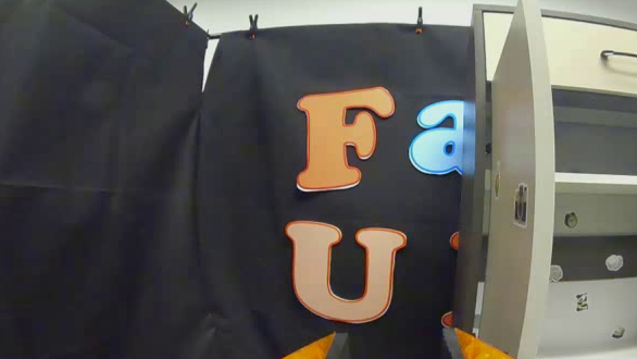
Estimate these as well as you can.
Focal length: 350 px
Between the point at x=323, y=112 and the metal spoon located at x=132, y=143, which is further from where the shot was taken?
Not in view.
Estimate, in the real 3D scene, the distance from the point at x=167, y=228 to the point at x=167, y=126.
0.320 m.
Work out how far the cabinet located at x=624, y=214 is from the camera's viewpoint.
0.590 m.
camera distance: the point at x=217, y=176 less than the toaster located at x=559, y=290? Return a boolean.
No toaster in view.
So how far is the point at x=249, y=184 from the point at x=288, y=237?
0.220 m.
